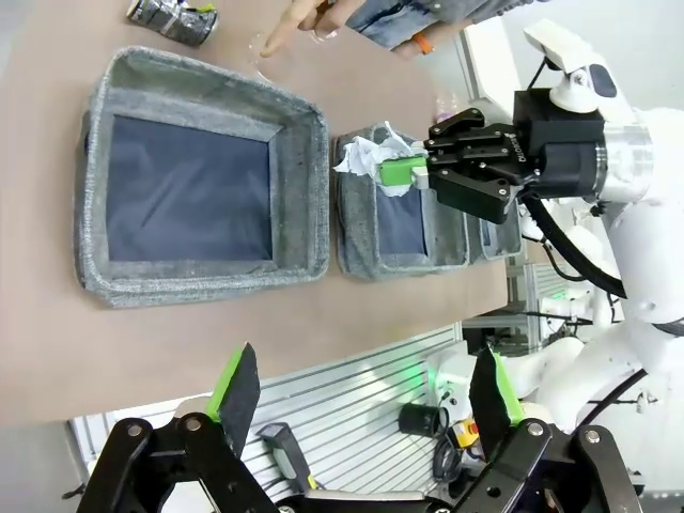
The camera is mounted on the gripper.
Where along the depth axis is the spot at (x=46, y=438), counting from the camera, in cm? 46.4 cm
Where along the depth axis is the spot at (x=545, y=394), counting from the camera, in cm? 77.3 cm
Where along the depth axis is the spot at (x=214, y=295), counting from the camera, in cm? 41.4 cm
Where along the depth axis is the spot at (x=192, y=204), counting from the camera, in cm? 41.2 cm
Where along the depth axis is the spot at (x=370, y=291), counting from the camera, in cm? 63.7 cm
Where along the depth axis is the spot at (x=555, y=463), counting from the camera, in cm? 8.6 cm
